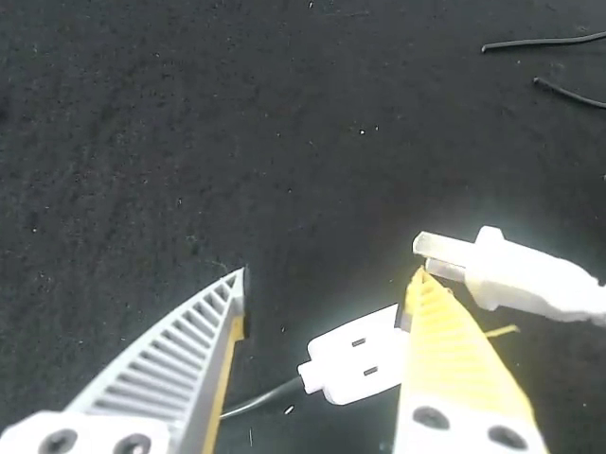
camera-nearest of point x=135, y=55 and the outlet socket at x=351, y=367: The outlet socket at x=351, y=367
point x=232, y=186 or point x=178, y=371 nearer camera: Point x=178, y=371
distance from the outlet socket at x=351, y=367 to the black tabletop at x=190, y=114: 5.6 inches
